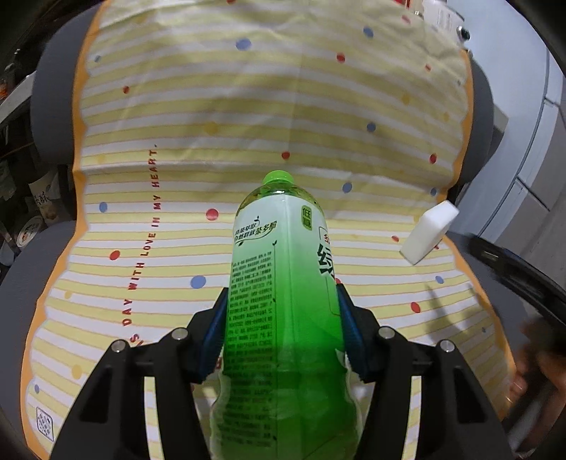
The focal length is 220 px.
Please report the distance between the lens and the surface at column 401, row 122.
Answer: About 0.206m.
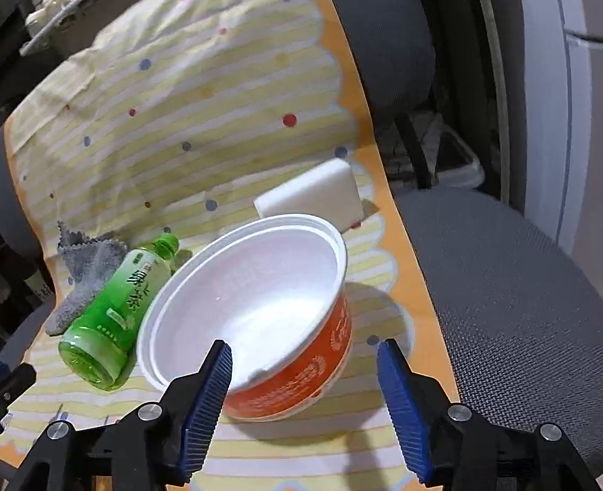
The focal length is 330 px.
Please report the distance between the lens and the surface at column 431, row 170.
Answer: About 0.538m.
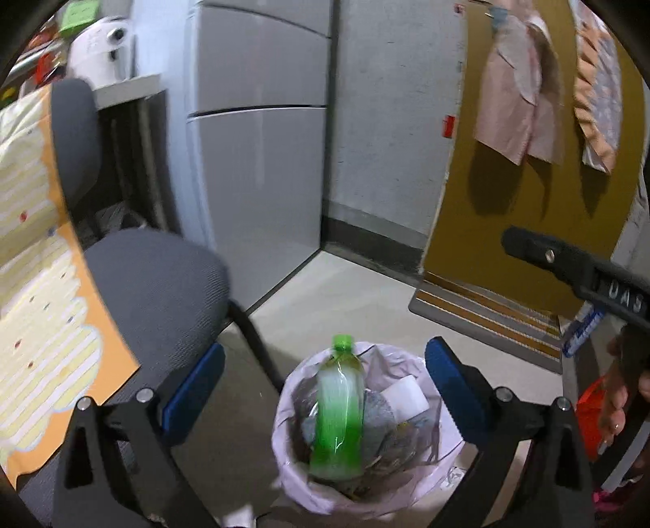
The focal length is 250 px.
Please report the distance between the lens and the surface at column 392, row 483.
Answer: About 0.254m.
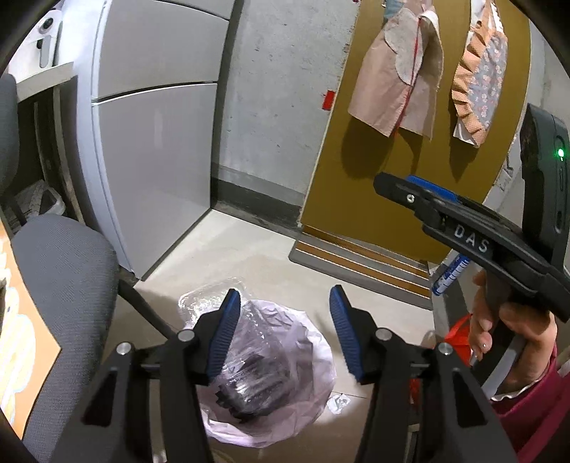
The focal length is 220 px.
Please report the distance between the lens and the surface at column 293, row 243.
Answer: About 0.974m.
